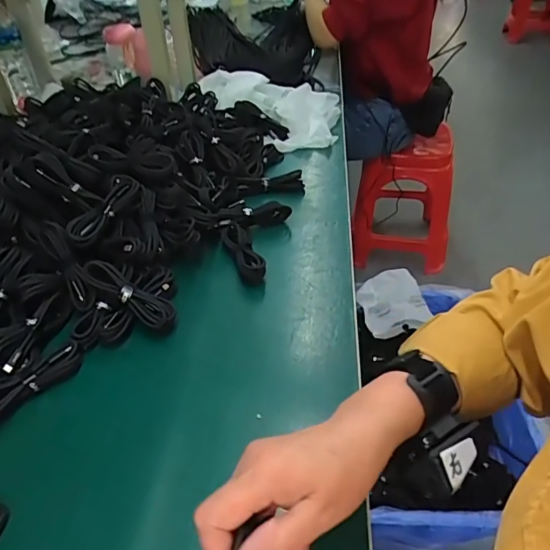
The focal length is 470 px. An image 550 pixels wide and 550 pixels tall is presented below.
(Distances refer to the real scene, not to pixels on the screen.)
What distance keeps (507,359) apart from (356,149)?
1.13m

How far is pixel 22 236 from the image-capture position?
54.4cm

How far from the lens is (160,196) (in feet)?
1.98

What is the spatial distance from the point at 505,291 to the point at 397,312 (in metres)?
0.79

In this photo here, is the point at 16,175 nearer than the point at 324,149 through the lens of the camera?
Yes

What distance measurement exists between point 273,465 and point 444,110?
1.40 meters

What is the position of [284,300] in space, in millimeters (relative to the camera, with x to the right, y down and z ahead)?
(11, 29, 548)

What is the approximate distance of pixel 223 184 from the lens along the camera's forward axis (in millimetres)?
651

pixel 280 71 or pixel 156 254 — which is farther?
pixel 280 71

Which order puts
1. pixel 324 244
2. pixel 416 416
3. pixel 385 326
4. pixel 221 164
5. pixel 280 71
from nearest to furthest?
pixel 416 416 → pixel 324 244 → pixel 221 164 → pixel 280 71 → pixel 385 326

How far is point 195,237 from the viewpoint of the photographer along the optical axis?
1.867 ft

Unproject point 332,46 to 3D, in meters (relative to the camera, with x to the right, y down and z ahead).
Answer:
(0.138, -0.551, 1.125)

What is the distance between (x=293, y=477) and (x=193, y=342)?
27.8 cm

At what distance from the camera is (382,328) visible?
1148 mm

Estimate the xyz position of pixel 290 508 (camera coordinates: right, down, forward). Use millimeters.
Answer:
(9, 132, 263)

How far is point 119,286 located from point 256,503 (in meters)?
0.31

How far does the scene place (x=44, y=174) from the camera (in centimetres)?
53.4

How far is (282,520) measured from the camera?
0.851ft

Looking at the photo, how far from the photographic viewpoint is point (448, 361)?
0.34 m

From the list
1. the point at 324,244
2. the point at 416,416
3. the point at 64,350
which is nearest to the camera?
the point at 416,416

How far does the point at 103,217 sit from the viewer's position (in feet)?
1.79

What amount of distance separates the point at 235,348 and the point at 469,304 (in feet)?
0.82
